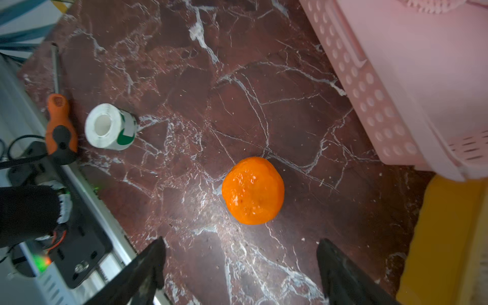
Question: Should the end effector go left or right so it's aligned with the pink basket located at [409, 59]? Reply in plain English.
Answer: From the hand's current position, the pink basket is to the right.

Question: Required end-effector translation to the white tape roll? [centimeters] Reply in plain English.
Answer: Your fingertips get to the white tape roll if you move the hand 16.4 centimetres left, 1.8 centimetres up and 14.2 centimetres forward.

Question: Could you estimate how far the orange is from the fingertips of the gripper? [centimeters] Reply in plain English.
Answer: The distance separating the orange from the fingertips is 7.1 centimetres.

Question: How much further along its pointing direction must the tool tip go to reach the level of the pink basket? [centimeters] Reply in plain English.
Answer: Along where the gripper points, the separation between its tips and the pink basket is 14.4 centimetres.

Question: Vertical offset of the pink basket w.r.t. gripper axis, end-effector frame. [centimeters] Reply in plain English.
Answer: In the tool frame, the pink basket's up/down displacement from the approach line is 8.7 centimetres up.

